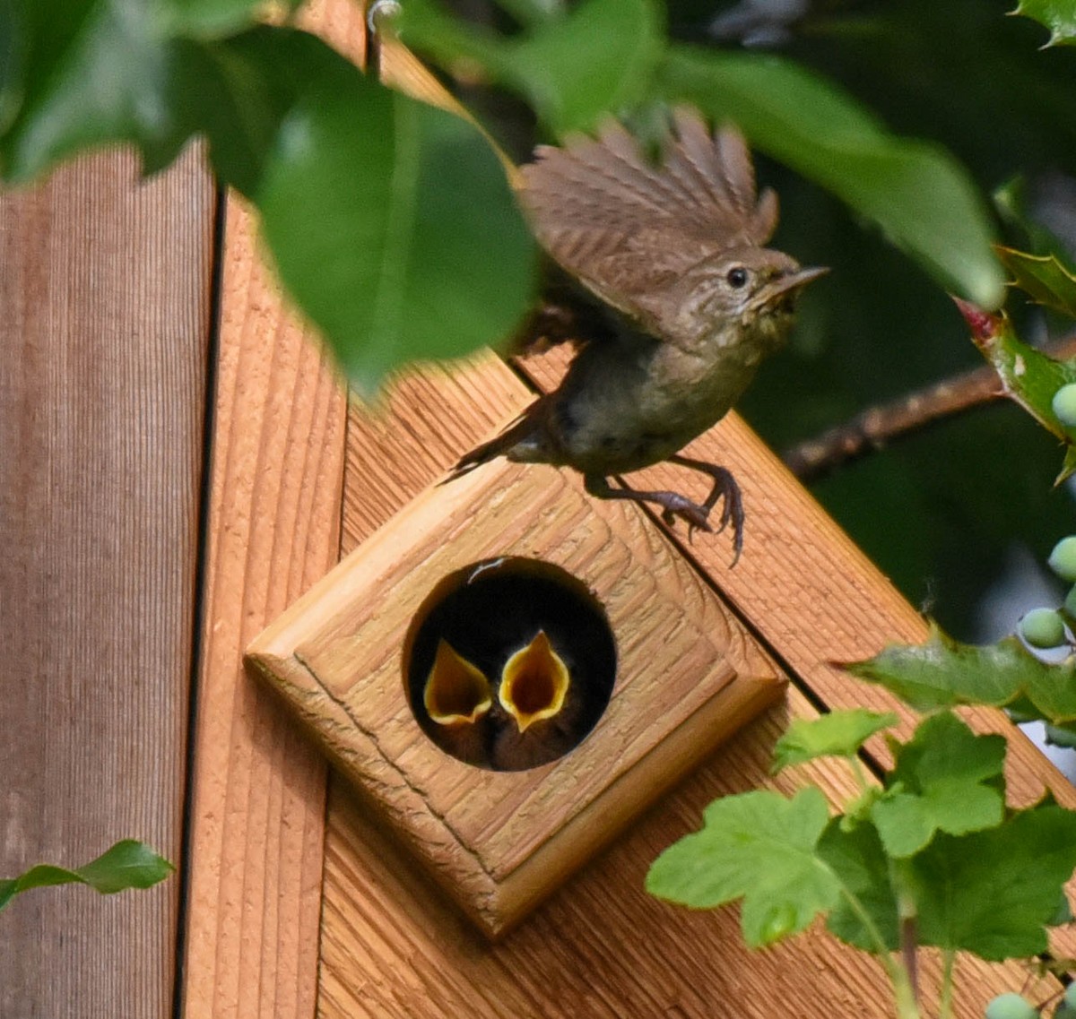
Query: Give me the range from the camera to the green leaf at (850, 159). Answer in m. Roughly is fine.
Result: About 0.51 metres
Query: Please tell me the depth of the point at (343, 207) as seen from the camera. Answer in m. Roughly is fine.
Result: About 0.52 metres
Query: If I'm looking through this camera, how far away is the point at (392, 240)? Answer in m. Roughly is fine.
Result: About 0.52 metres
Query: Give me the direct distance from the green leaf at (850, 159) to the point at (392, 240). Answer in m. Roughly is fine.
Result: About 0.09 metres
